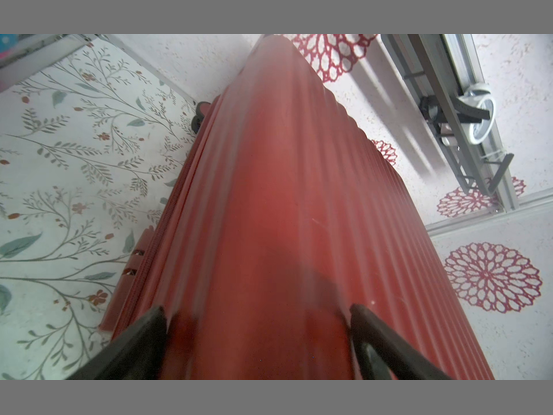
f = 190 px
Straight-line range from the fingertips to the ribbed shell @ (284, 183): 70 millimetres.
